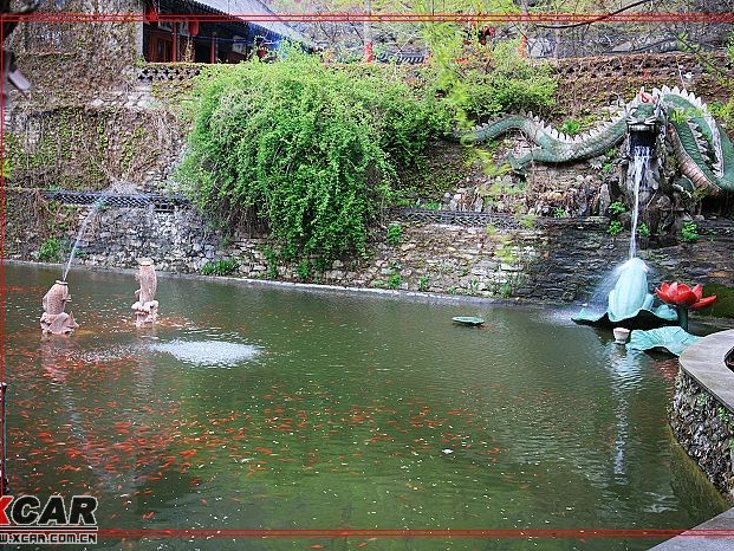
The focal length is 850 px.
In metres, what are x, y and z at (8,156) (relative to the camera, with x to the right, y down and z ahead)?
(-10.08, -3.34, 24.07)

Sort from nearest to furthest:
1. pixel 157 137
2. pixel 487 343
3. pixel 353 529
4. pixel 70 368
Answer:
pixel 353 529
pixel 70 368
pixel 487 343
pixel 157 137

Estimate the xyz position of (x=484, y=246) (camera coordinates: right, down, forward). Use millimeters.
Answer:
(2394, -592, 17299)

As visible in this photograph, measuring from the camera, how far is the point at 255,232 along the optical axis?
1935cm

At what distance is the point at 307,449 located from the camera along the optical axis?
692cm

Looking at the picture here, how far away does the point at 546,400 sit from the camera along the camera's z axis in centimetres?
878

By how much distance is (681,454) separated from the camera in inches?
278

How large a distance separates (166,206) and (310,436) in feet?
47.0

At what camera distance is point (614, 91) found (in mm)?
20865

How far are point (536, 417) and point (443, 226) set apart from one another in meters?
10.1

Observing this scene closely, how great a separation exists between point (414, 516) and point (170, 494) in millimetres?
1660

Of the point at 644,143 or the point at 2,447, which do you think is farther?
the point at 644,143

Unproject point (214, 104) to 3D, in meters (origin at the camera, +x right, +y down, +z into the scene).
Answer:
(-3.49, -3.91, 19.47)

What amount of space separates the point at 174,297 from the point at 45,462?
377 inches

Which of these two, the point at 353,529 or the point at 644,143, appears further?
the point at 644,143

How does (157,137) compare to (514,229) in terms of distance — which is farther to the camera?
(157,137)

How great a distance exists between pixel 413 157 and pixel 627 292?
9.06m

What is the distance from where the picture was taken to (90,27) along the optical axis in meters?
24.2

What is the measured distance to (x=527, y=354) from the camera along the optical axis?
36.7 feet

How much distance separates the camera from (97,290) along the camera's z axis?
1622cm

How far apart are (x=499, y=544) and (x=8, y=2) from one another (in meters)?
4.14

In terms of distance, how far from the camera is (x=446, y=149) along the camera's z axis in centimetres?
2121

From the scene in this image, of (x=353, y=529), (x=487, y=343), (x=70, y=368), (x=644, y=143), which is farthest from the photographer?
(x=644, y=143)
